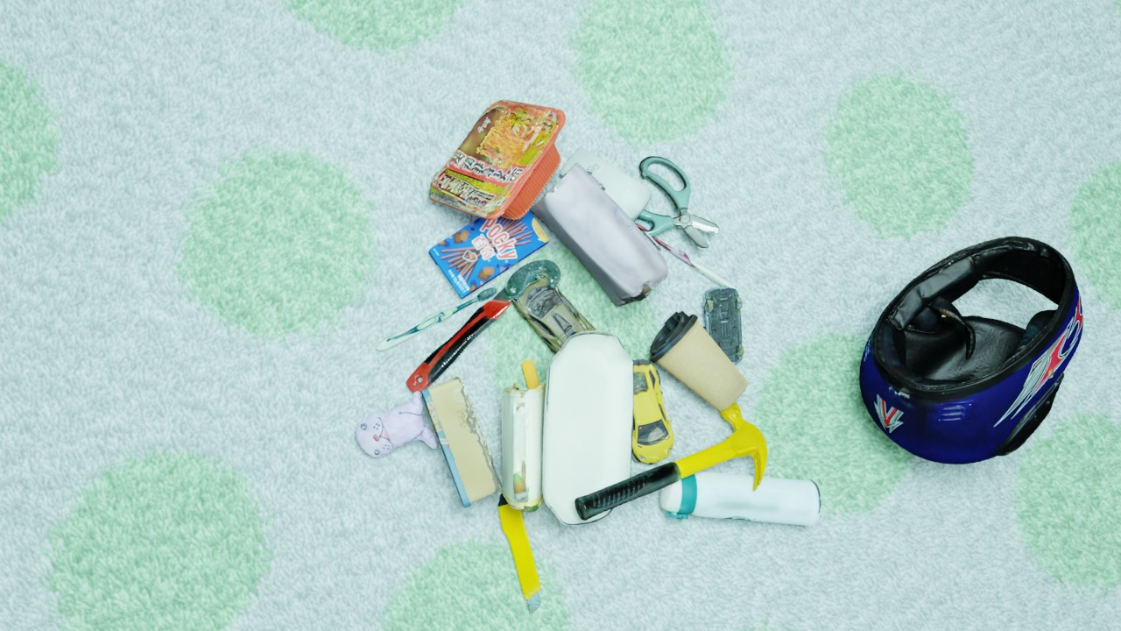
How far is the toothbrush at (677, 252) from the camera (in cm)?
121.6
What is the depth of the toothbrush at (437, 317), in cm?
114.8
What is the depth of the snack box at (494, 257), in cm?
116.6
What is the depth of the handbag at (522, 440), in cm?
106.4
